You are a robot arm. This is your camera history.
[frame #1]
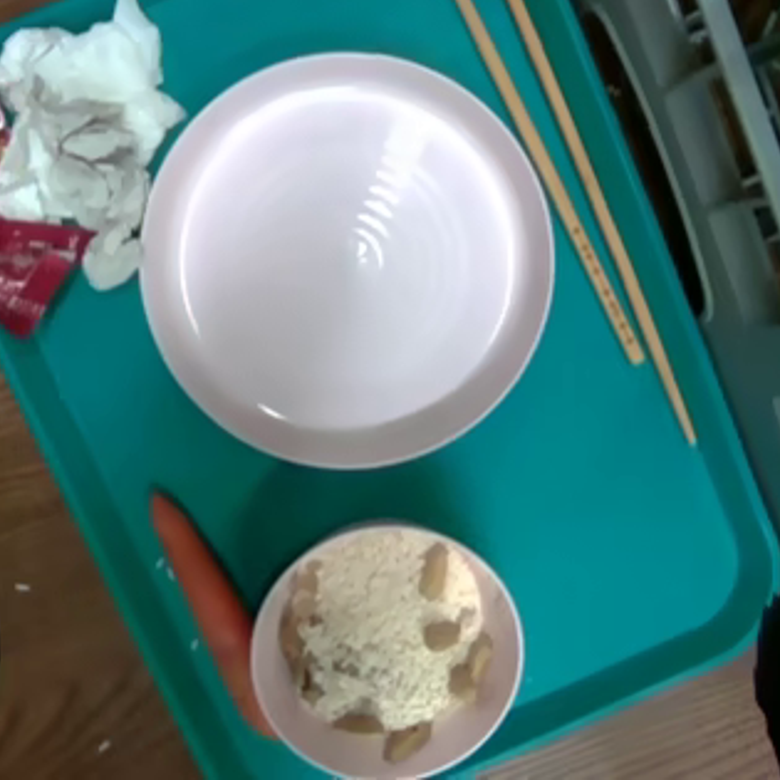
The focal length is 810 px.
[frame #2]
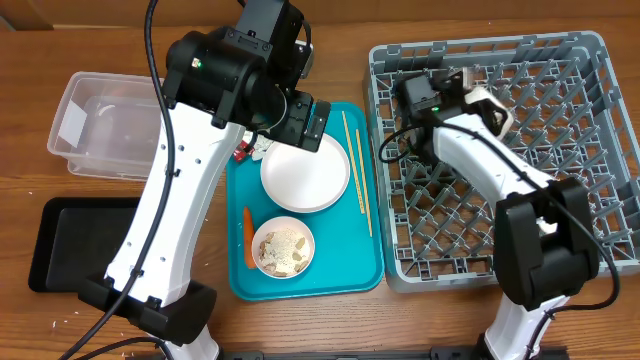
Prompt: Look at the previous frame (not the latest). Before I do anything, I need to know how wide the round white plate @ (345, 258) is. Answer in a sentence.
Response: My estimate is 0.185 m.

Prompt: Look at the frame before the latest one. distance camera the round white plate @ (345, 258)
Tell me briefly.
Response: Around 0.378 m.

